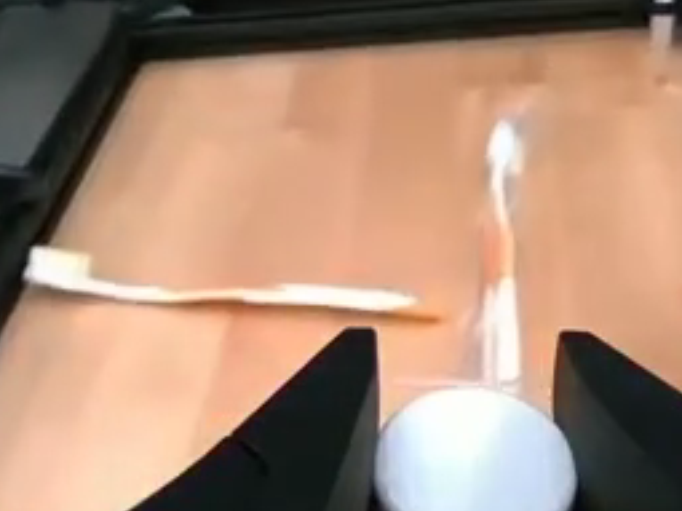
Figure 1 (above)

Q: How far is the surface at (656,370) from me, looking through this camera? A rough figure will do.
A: 12 inches
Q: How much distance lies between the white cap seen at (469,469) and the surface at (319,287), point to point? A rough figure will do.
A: 11 inches
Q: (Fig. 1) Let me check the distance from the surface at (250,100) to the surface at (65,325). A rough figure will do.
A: 7 inches
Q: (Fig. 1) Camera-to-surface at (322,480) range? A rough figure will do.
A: 3 inches
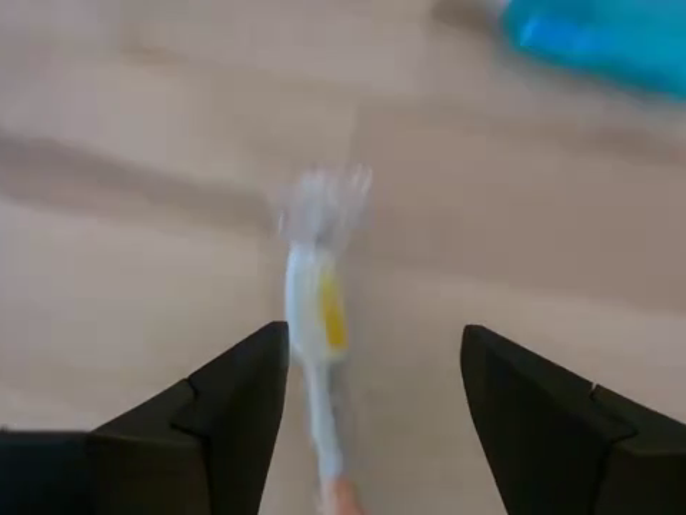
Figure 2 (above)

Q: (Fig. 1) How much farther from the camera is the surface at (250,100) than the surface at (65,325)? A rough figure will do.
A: 4 inches
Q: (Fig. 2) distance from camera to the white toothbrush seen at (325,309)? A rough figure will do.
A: 6 inches
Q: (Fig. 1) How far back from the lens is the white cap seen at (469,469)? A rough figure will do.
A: 4 inches
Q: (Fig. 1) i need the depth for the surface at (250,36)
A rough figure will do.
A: 21 inches
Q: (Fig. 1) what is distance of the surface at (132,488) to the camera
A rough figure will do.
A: 12 inches
